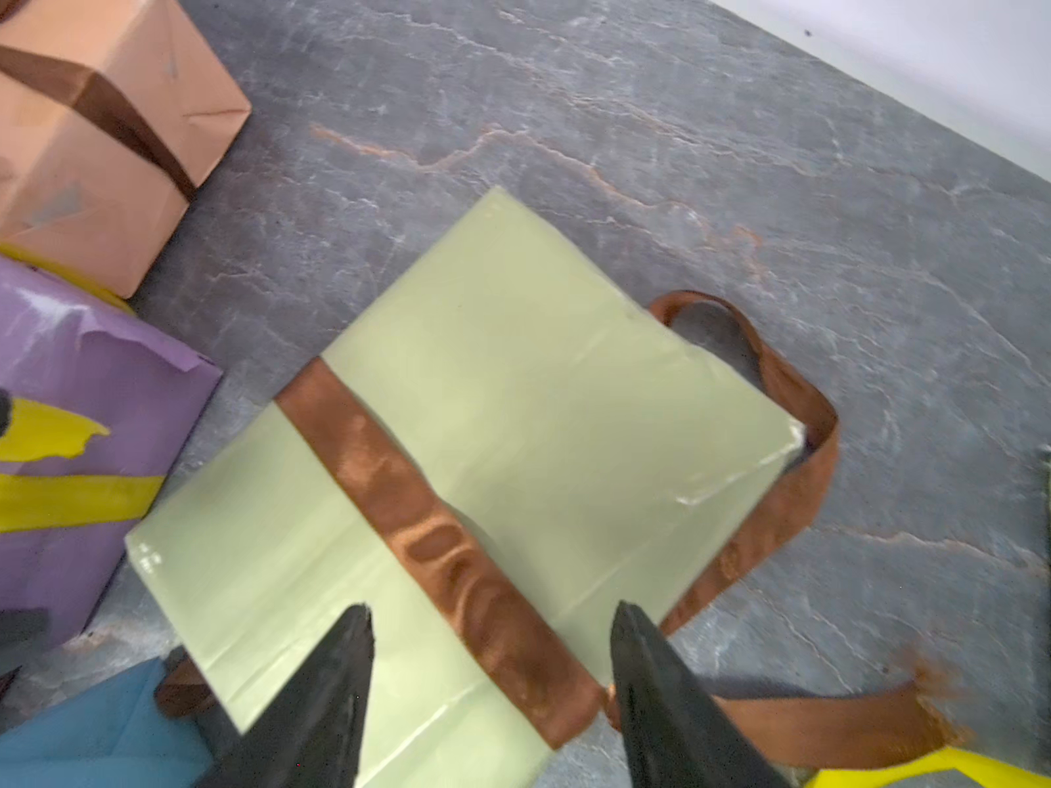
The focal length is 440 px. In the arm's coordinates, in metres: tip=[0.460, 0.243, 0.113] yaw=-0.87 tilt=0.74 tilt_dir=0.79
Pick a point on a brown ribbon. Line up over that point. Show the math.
Brown ribbon: pixel (872, 731)
Spot straight below the gripper: (498, 605)
Error right in the picture ~ 0.135 m
Error up in the picture ~ -0.047 m
Picture right, in the arm's axes = (cos(yaw), sin(yaw)) = (cos(-0.87), sin(-0.87)) = (0.645, -0.764)
Picture up, in the arm's axes = (-sin(yaw), cos(yaw)) = (0.764, 0.645)
Move = error right * picture right + error up * picture up = 0.135 * (0.645, -0.764) + (-0.047) * (0.764, 0.645) = (0.051, -0.133) m
Target = tip + move = (0.460, 0.243) + (0.051, -0.133) = (0.511, 0.110) m
Distance to move = sqrt(0.051**2 + (-0.133)**2) = 0.142 m
Lined up before moving (within 0.02 m)? 0.142 >= 0.02, so no
